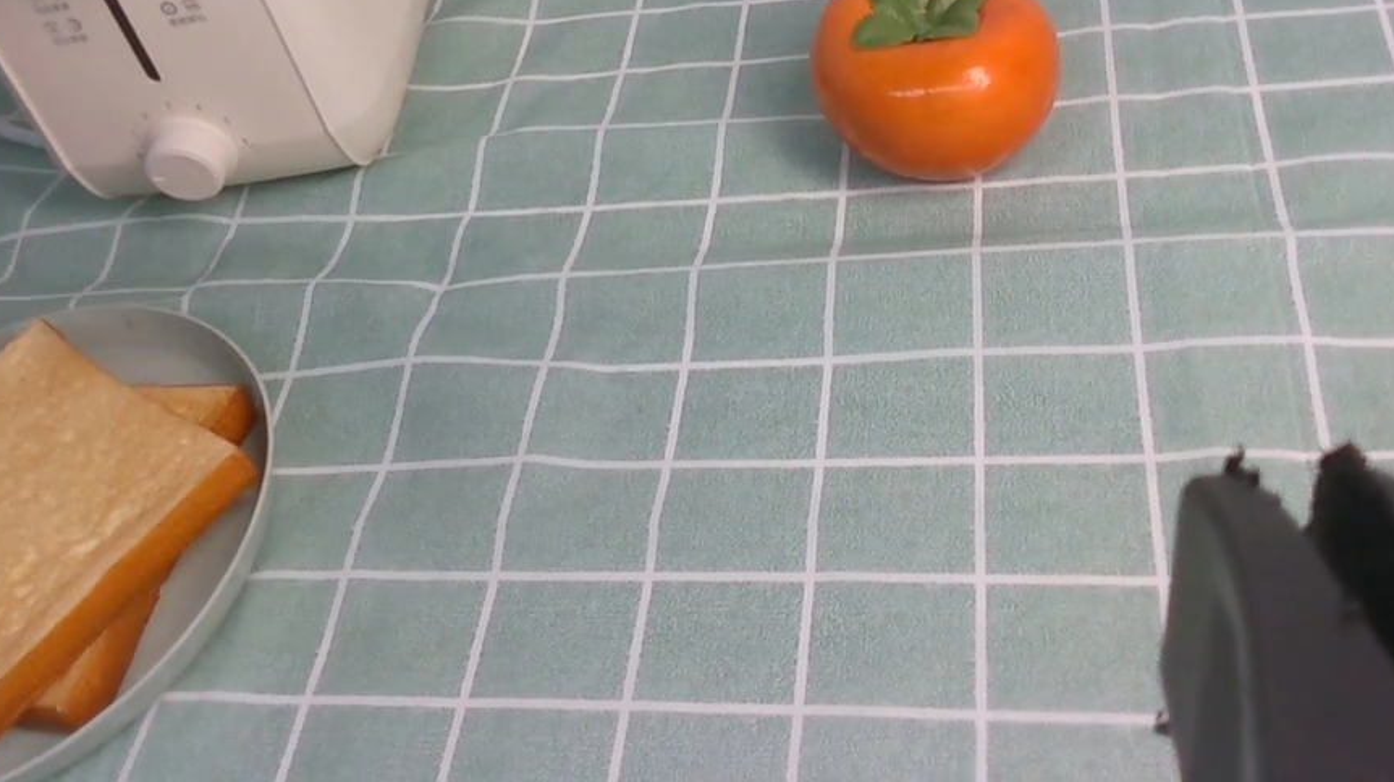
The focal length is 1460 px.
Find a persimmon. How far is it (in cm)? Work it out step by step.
Location: (932, 60)
Edge pixels: (811, 68), (1058, 68)
Apparent span = 1058 - 811 = 247 px
Physical span ≈ 8.2 cm
Distance = focal length × physical span / apparent span = 1460 × 8.2 / 247 = 48.5 cm
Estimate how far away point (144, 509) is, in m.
0.445
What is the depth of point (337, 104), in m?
0.544
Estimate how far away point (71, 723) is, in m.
0.422
